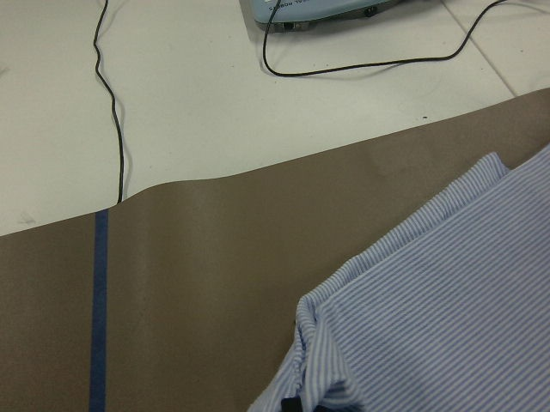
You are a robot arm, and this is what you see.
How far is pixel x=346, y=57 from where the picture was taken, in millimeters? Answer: 499 mm
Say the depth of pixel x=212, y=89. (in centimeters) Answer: 50.4 cm
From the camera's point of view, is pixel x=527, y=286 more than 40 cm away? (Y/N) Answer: N
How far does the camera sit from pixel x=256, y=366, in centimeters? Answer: 22.6 cm
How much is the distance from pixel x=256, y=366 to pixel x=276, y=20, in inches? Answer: 17.3 in
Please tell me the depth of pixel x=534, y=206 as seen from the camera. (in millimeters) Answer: 239 mm
